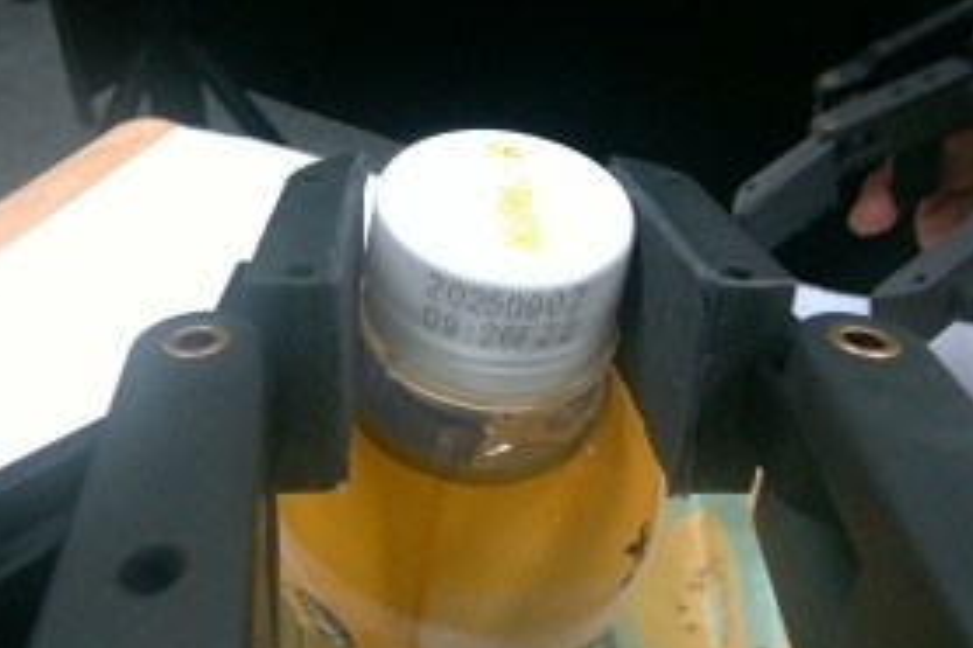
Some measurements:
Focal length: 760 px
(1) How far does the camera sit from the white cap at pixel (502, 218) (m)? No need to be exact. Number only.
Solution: 0.09
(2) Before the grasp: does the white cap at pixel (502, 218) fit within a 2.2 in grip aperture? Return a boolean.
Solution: True
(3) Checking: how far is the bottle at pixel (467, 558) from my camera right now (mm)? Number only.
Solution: 92
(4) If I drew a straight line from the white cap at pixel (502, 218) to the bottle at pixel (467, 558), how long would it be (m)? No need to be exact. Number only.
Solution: 0.04
